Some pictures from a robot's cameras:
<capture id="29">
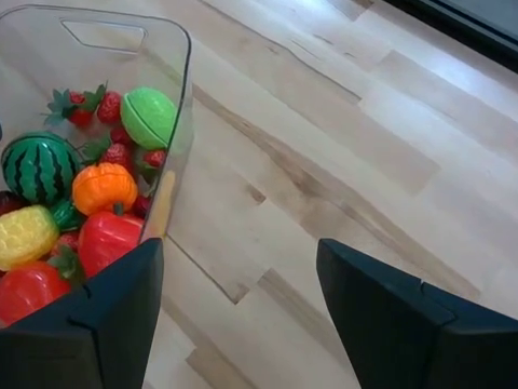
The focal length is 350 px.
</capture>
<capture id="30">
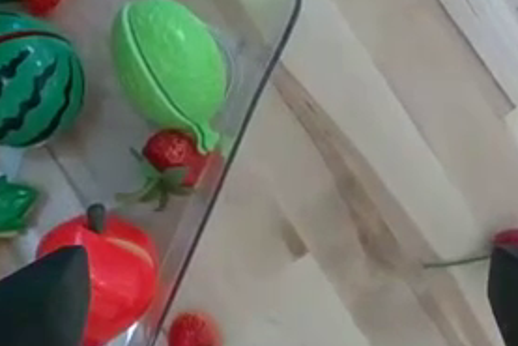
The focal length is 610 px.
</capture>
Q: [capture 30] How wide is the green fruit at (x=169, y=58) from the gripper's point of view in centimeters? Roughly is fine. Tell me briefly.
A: Just about 7 centimetres.
